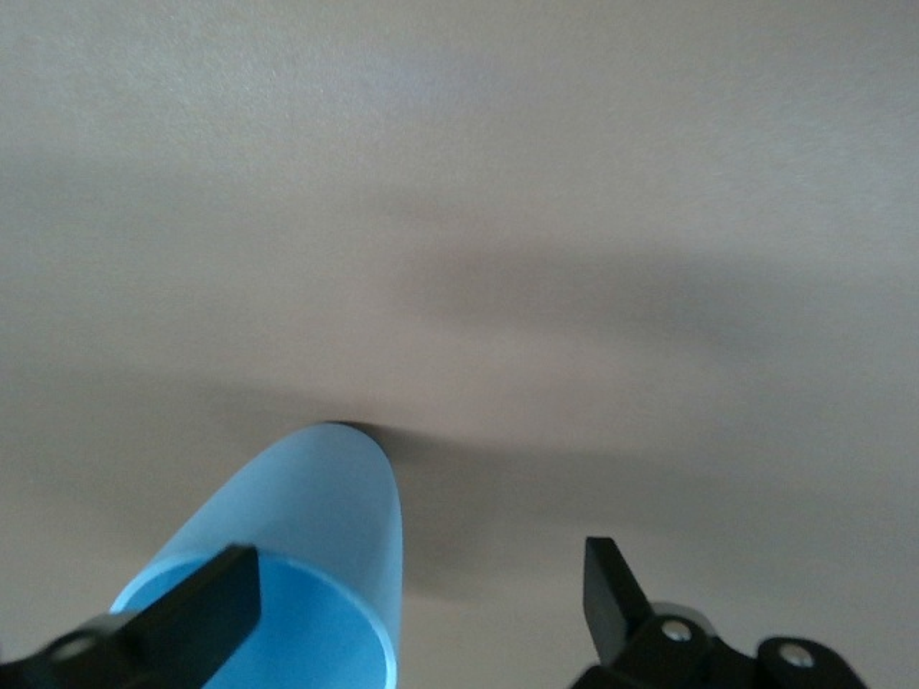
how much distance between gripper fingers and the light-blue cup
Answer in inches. 1.5 inches
